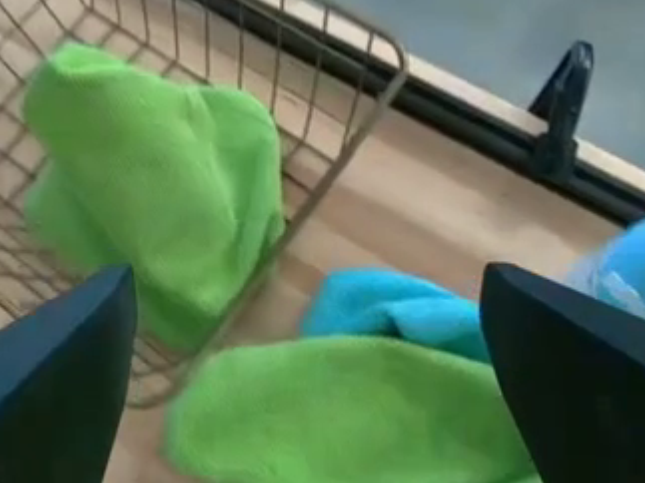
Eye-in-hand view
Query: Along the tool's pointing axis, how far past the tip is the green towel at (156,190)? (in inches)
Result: About 8.8 in.
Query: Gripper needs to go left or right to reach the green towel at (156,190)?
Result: Left.
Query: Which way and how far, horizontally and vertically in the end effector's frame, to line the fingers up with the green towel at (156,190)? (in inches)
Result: Left: 2.5 in, down: 2.7 in.
